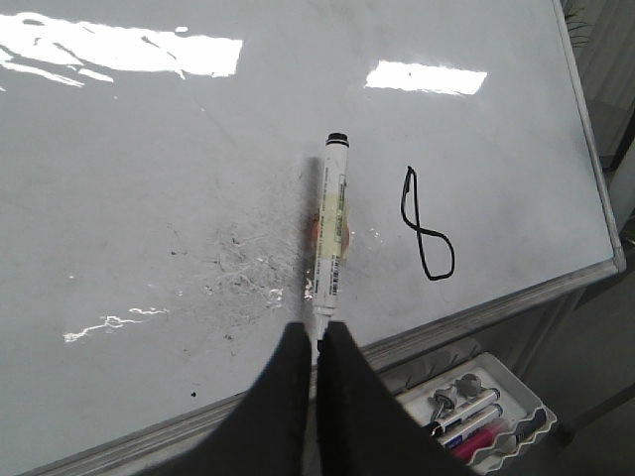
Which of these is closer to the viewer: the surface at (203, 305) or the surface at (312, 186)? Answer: surface at (203, 305)
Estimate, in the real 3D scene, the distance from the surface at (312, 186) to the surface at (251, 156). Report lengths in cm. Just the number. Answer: 4.9
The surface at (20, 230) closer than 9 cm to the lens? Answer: No
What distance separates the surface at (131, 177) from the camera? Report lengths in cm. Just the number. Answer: 25.7
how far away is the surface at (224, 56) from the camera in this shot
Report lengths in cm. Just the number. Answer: 30.7
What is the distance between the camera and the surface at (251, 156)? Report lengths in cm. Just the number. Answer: 30.7
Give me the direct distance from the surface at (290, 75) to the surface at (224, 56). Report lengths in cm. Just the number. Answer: 5.0
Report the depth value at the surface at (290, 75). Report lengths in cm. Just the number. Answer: 33.9
